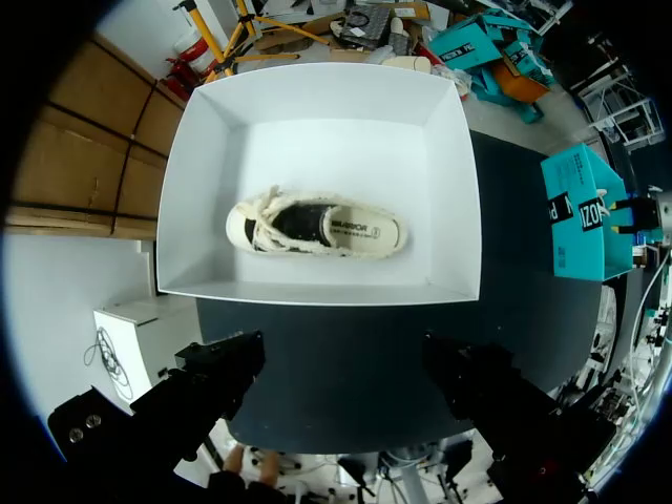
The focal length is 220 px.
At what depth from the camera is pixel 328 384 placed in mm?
346

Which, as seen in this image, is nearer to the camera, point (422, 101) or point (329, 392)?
point (422, 101)

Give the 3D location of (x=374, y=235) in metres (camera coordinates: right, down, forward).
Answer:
(0.040, -0.035, 0.313)

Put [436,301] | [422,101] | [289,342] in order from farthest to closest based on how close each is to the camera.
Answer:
[289,342]
[422,101]
[436,301]

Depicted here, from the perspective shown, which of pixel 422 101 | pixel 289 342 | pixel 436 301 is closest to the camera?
pixel 436 301

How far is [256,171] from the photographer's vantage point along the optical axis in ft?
1.104

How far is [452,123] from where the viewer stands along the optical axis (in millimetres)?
235

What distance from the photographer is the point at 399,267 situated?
1.129 ft

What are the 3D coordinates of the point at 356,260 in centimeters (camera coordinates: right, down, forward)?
(1.6, 0.1, 34.2)

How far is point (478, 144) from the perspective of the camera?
0.346m

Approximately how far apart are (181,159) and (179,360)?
0.284 meters

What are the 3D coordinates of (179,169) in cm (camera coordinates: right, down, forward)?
(-22.5, -12.2, 21.7)

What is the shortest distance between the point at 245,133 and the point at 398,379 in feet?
1.745

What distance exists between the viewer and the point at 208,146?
275mm

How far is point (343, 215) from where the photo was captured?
31.6cm

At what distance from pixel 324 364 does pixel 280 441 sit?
0.791ft

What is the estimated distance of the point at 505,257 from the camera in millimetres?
352

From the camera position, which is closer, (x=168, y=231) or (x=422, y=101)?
(x=168, y=231)

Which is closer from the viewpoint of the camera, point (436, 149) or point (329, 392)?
point (436, 149)

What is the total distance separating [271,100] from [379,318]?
396mm

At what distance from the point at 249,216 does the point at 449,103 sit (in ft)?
1.057

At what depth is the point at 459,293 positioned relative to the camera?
0.240 meters

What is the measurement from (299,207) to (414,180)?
0.657 ft
